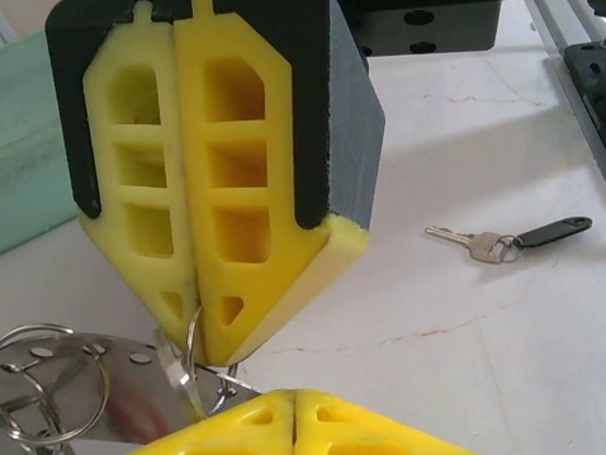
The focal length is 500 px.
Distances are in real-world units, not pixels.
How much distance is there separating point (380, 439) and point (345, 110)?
51mm

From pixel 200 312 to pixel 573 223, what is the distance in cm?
28.8

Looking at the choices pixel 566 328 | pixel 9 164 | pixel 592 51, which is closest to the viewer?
pixel 566 328

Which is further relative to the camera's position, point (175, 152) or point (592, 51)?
point (592, 51)

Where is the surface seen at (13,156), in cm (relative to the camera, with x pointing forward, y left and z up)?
(37.6, 22.4, 5.5)

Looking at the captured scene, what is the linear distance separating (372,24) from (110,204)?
70 millimetres

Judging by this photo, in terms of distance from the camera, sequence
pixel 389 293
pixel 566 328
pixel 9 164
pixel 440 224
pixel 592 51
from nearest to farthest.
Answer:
pixel 566 328 → pixel 389 293 → pixel 440 224 → pixel 9 164 → pixel 592 51

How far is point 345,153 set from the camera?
0.275ft

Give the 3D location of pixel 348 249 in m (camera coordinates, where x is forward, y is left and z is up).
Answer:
(0.090, -0.008, -0.004)

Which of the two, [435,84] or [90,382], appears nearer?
[90,382]

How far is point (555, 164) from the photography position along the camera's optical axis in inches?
14.13

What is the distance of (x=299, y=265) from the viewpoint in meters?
0.08

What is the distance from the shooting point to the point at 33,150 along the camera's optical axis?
0.38 metres

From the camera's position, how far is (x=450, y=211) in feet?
1.14

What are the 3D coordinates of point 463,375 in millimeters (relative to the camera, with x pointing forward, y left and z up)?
(261, -83, -77)

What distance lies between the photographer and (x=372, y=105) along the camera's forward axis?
0.328 ft

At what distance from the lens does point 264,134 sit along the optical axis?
0.08 meters

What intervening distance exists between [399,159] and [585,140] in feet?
0.44

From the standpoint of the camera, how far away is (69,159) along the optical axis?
9.0 centimetres

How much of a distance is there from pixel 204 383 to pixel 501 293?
235 mm

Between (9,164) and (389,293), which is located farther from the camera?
(9,164)

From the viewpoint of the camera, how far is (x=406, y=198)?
1.196 feet
